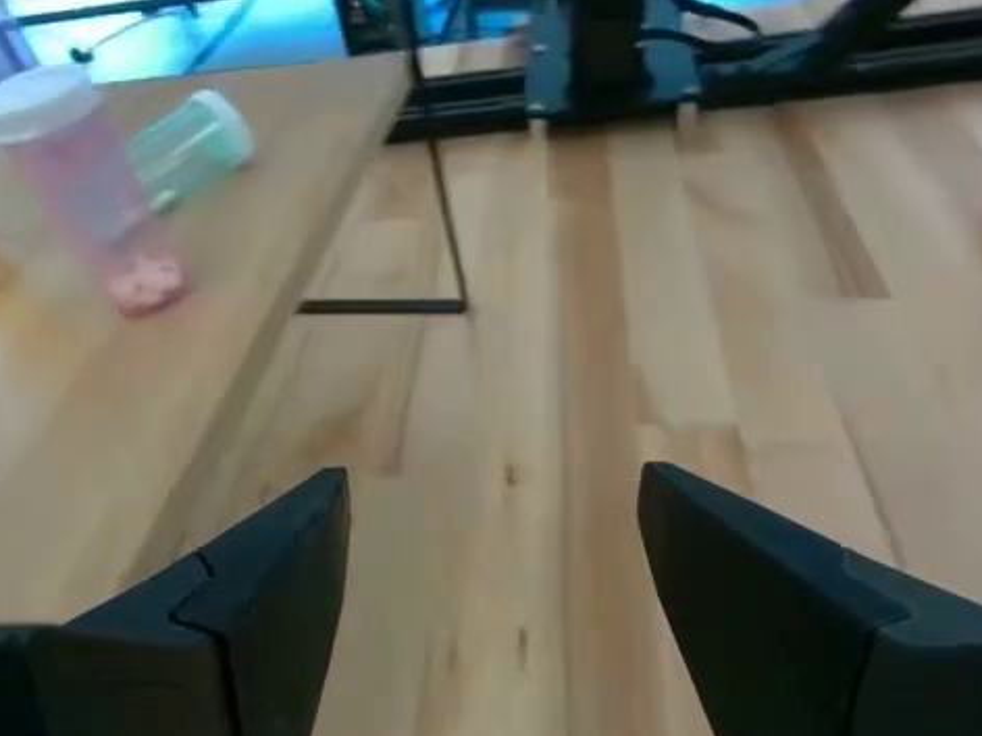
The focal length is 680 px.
What's the grasp width for the pink bottle at (38, 113)? Tell me briefly. Approximately 2.4cm.
